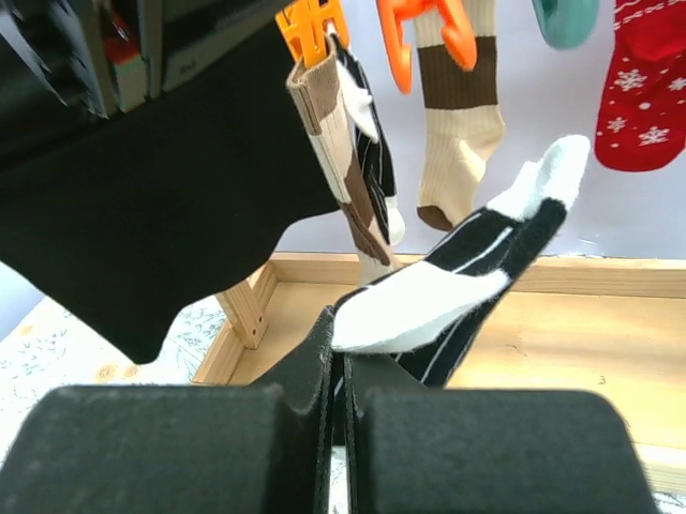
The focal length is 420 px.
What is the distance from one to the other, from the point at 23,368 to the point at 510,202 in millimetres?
749

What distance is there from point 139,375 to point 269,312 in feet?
0.631

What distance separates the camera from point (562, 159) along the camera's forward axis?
10.6 cm

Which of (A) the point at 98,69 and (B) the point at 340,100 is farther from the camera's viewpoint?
(B) the point at 340,100

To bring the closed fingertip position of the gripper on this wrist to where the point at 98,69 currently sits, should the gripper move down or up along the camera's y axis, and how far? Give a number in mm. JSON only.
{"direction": "up", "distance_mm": 57}

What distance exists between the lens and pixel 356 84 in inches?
10.09

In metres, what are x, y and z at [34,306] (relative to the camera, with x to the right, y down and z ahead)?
(-0.569, 0.083, 0.768)

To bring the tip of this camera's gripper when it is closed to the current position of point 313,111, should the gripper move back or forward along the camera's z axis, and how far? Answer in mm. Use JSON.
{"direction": "forward", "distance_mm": 55}

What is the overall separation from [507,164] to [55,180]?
0.486 m

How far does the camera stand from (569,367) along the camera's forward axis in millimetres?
447

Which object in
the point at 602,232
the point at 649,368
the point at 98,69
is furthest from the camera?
the point at 602,232

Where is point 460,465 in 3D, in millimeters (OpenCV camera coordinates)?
(8, 15, 30)

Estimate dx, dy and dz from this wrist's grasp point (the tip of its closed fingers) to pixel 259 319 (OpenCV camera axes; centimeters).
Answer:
(-10.9, 5.8, 40.9)

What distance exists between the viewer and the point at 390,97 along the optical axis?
0.505 m

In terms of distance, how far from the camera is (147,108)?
285 mm

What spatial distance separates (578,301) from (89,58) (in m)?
0.548

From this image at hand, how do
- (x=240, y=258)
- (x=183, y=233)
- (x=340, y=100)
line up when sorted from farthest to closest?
1. (x=240, y=258)
2. (x=183, y=233)
3. (x=340, y=100)

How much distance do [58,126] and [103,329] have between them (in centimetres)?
14.5

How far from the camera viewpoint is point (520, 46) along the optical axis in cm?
44.8

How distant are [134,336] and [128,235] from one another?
0.084 metres

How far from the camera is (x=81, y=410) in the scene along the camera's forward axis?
33 millimetres

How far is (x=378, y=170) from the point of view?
0.282 meters

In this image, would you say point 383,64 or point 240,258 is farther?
point 383,64

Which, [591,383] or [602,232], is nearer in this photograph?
[591,383]

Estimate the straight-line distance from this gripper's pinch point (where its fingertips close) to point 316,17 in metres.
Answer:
0.162

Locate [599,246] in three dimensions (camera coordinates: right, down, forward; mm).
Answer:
(355, -21, 578)

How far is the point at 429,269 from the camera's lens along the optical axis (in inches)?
4.28
